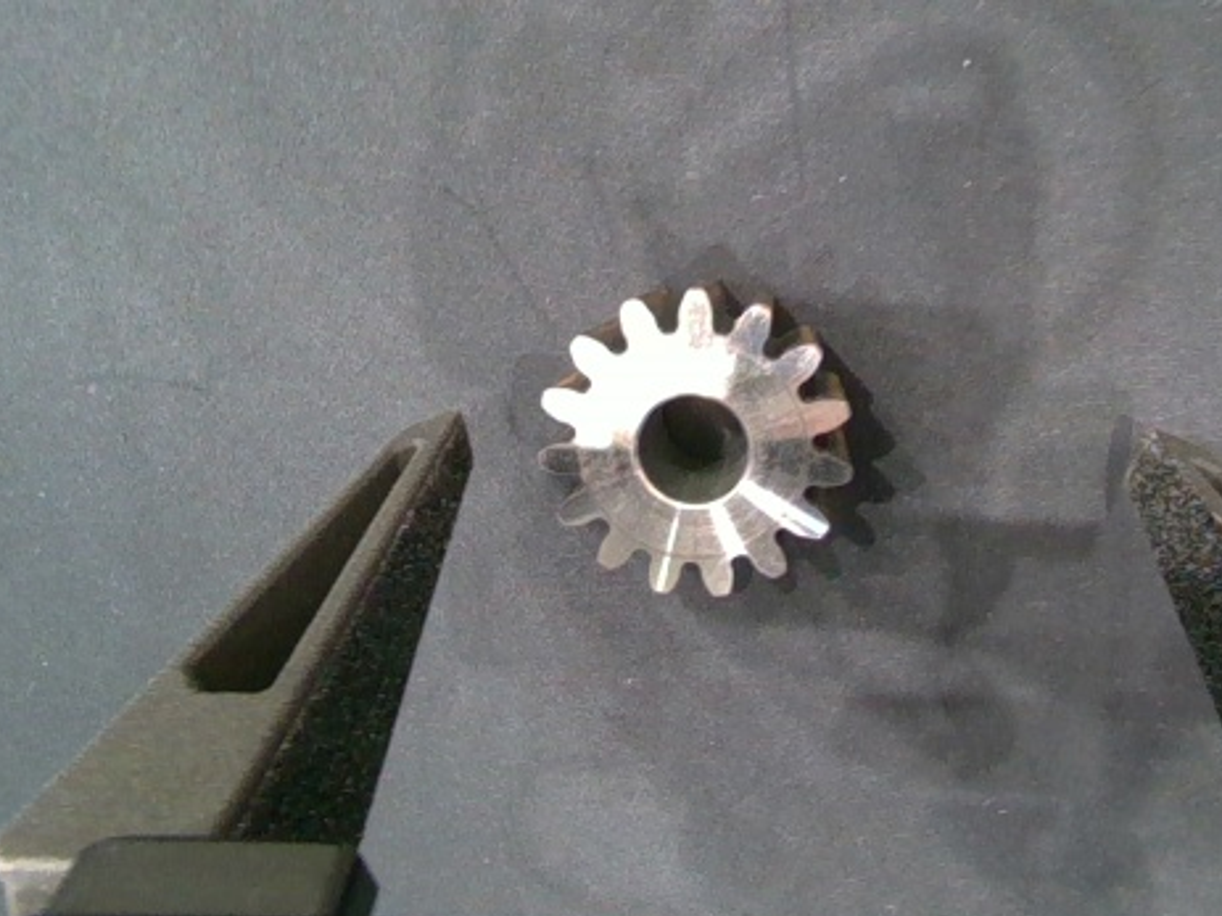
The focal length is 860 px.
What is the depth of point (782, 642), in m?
0.15
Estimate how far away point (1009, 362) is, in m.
0.13
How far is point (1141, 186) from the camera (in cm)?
12.6
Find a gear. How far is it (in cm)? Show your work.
Pixel: (695, 460)
Endpoints: (696, 289), (696, 568)
Span in the image = 568 - 289 = 279 px
True span ≈ 3.9 cm
Distance from the camera = focal length × true span / span in the image = 860 × 3.9 / 279 = 12.0 cm
